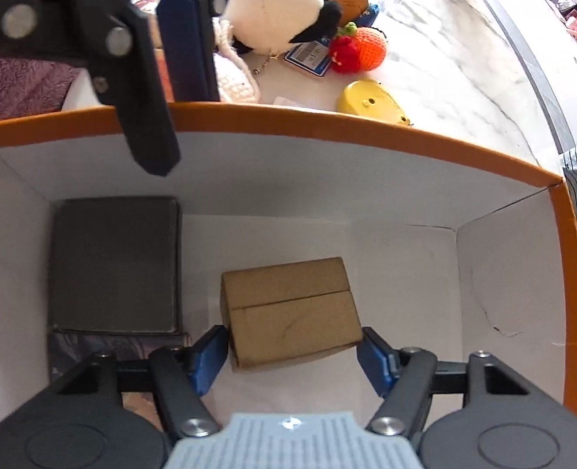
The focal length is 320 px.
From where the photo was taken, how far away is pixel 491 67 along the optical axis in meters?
0.379

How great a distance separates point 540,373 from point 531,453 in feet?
0.555

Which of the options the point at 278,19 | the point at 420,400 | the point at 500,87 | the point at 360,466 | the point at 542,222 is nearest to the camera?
the point at 360,466

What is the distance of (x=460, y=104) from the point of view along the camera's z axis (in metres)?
0.331

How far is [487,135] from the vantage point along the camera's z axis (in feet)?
1.074

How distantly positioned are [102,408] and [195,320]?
14.1cm

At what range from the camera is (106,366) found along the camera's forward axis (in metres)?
0.072

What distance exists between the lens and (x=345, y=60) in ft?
0.912

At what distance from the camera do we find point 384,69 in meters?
0.316

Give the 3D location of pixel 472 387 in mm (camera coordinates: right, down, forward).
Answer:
(45, 37, 64)

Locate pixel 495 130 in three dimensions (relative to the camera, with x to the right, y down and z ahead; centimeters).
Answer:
(26.1, -13.8, 33.5)

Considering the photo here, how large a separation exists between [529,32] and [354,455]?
2260mm

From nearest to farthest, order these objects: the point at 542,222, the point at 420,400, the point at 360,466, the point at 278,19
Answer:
the point at 360,466 < the point at 420,400 < the point at 542,222 < the point at 278,19

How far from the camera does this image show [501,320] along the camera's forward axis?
19.2 cm

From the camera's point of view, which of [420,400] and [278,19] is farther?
[278,19]

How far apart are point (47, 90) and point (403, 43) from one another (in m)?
0.395

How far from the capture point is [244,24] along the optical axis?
236 millimetres

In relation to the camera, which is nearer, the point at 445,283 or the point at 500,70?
the point at 445,283

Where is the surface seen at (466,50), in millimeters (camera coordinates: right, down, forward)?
(263, -283, 374)

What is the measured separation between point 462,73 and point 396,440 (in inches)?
17.81

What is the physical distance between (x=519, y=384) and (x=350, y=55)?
300 millimetres

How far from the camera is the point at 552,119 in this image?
1.093 metres

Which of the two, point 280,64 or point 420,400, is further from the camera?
point 280,64
